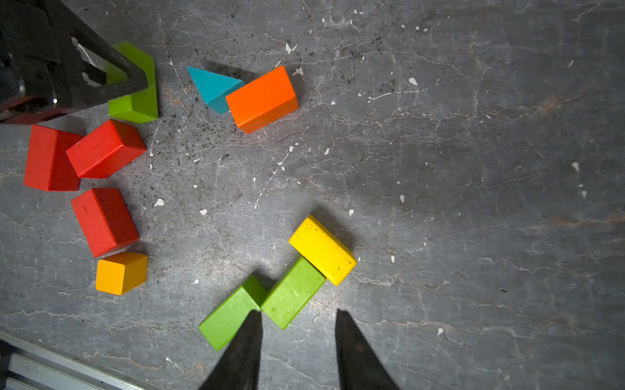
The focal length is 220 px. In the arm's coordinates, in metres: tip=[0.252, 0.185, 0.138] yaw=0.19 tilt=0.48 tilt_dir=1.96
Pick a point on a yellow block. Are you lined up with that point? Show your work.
Yellow block: pixel (324, 251)
Going straight down, the gripper lands at: (315, 256)
Offset right in the picture ≈ 0.008 m
Offset up in the picture ≈ 0.005 m
Picture right, in the arm's axes = (cos(yaw), sin(yaw)) = (cos(0.19), sin(0.19)) = (0.982, 0.189)
Picture up, in the arm's axes = (-sin(yaw), cos(yaw)) = (-0.189, 0.982)
Move = offset right * picture right + offset up * picture up = 0.008 * (0.982, 0.189) + 0.005 * (-0.189, 0.982) = (0.007, 0.006) m
Target = tip + move = (0.252, 0.185) + (0.007, 0.006) = (0.259, 0.191) m
Length of the move = sqrt(0.007^2 + 0.006^2) = 0.009 m
Lined up (within 0.02 m)? 0.009 < 0.02, so yes
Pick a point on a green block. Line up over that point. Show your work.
Green block: pixel (300, 282)
Going straight down, the gripper lands at: (315, 256)
Offset right in the picture ≈ -0.013 m
Offset up in the picture ≈ -0.022 m
Picture right, in the arm's axes = (cos(yaw), sin(yaw)) = (cos(0.19), sin(0.19)) = (0.982, 0.189)
Picture up, in the arm's axes = (-sin(yaw), cos(yaw)) = (-0.189, 0.982)
Move = offset right * picture right + offset up * picture up = -0.013 * (0.982, 0.189) + (-0.022) * (-0.189, 0.982) = (-0.009, -0.024) m
Target = tip + move = (0.252, 0.185) + (-0.009, -0.024) = (0.243, 0.161) m
Length of the move = sqrt((-0.009)^2 + (-0.024)^2) = 0.026 m
Lined up before moving (within 0.02 m)? 0.026 >= 0.02, so no
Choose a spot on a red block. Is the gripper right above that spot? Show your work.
Red block: pixel (114, 145)
Going straight down, the gripper lands at: (315, 256)
Offset right in the picture ≈ -0.194 m
Offset up in the picture ≈ 0.095 m
Picture right, in the arm's axes = (cos(yaw), sin(yaw)) = (cos(0.19), sin(0.19)) = (0.982, 0.189)
Picture up, in the arm's axes = (-sin(yaw), cos(yaw)) = (-0.189, 0.982)
Move = offset right * picture right + offset up * picture up = -0.194 * (0.982, 0.189) + 0.095 * (-0.189, 0.982) = (-0.208, 0.057) m
Target = tip + move = (0.252, 0.185) + (-0.208, 0.057) = (0.044, 0.242) m
Length of the move = sqrt((-0.208)^2 + 0.057^2) = 0.216 m
Lined up (within 0.02 m)? 0.216 >= 0.02, so no
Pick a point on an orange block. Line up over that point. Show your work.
Orange block: pixel (263, 100)
Going straight down, the gripper lands at: (315, 256)
Offset right in the picture ≈ -0.045 m
Offset up in the picture ≈ 0.129 m
Picture right, in the arm's axes = (cos(yaw), sin(yaw)) = (cos(0.19), sin(0.19)) = (0.982, 0.189)
Picture up, in the arm's axes = (-sin(yaw), cos(yaw)) = (-0.189, 0.982)
Move = offset right * picture right + offset up * picture up = -0.045 * (0.982, 0.189) + 0.129 * (-0.189, 0.982) = (-0.069, 0.118) m
Target = tip + move = (0.252, 0.185) + (-0.069, 0.118) = (0.183, 0.303) m
Length of the move = sqrt((-0.069)^2 + 0.118^2) = 0.137 m
Lined up before moving (within 0.02 m)? 0.137 >= 0.02, so no
